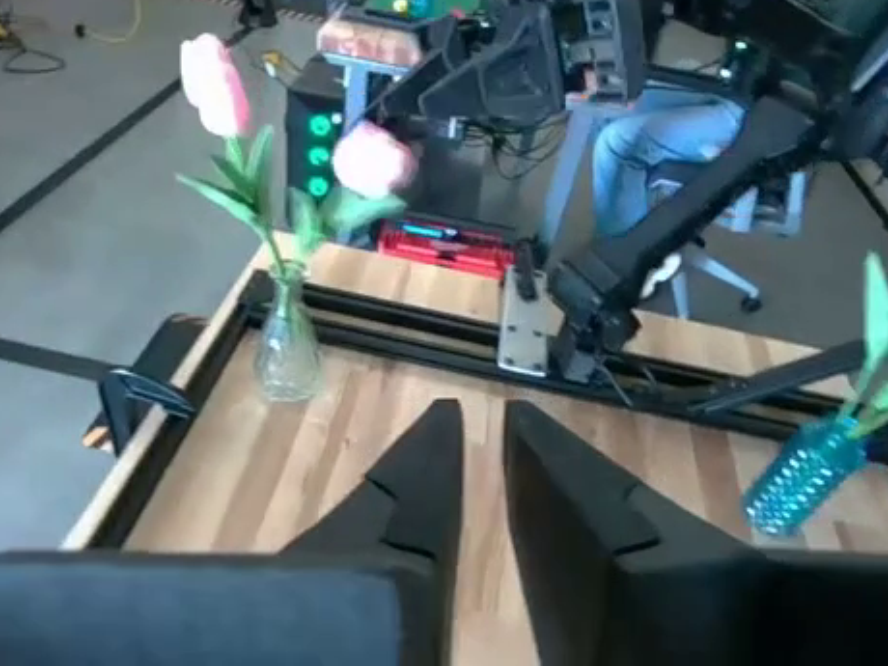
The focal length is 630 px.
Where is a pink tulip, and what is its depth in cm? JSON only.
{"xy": [215, 89], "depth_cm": 41.1}
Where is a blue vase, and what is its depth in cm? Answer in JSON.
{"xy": [819, 460], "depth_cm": 53.2}
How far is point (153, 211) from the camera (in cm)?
231.7
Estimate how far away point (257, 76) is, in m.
3.339
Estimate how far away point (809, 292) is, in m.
2.524
